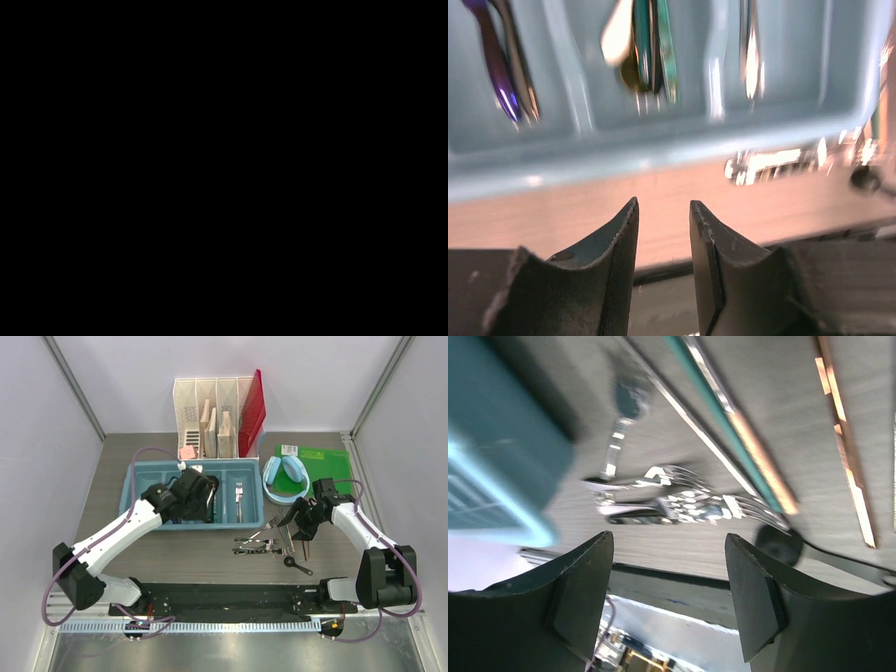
| the teal-handled knife at pixel [721, 413] depth along approach from the gripper tips | 5.5 centimeters |
